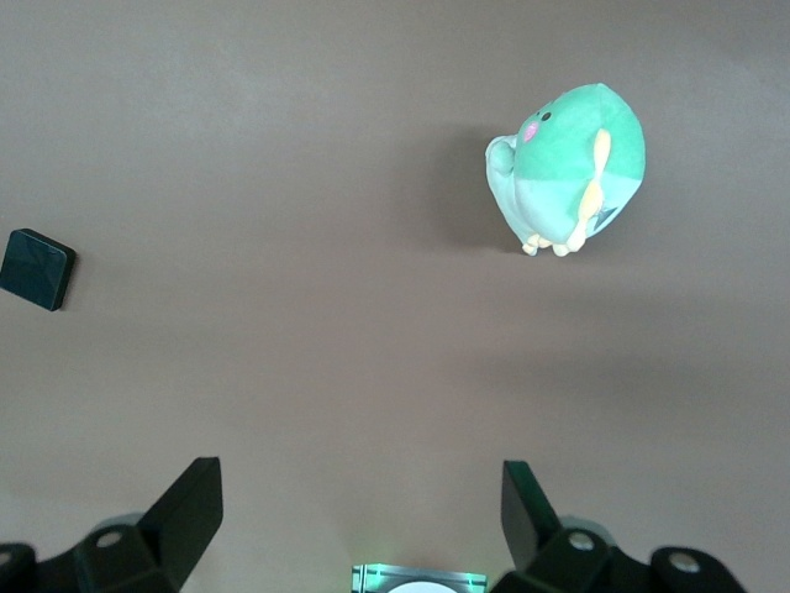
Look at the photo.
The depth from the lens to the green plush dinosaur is 369mm.
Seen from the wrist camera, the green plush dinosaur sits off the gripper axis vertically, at 137mm up.
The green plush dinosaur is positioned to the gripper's right.
